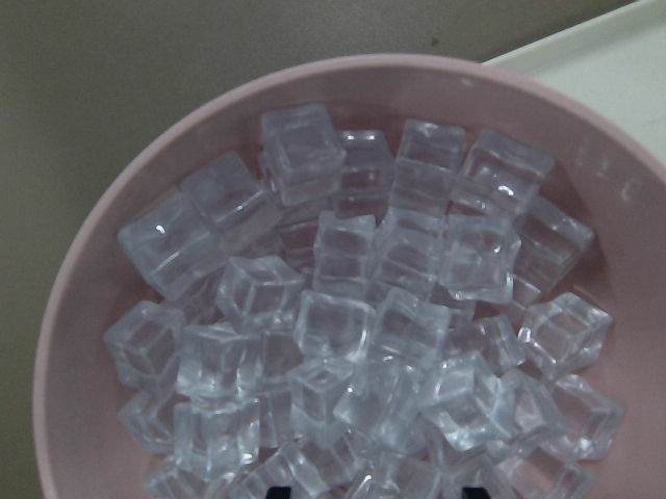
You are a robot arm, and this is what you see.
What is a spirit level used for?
A spirit level is used to check whether a surface is perfectly horizontal or vertical.
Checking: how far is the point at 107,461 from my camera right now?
6.3 in from the camera.
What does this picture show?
It shows a pink bowl-like container full of transparent cubes, seen from above.
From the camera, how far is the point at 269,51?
Around 9.1 in.
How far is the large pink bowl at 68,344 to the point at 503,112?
My estimate is 5.7 in.
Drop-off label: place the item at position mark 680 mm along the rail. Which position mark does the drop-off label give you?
The label gives 680 mm.
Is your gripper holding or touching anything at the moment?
I can't see anything held in my gripper, and only two dark tips show at the bottom edge, so I can't tell whether they are touching the cubes.
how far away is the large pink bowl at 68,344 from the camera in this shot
Estimated at 5.7 in.
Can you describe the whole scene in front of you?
I'm looking down into a round pink container filled with many clear, ice-like cubes. It sits on a plain grey-brown surface, and part of a flat white object shows at the upper right. Two small dark tips poke in at the bottom edge of the view.
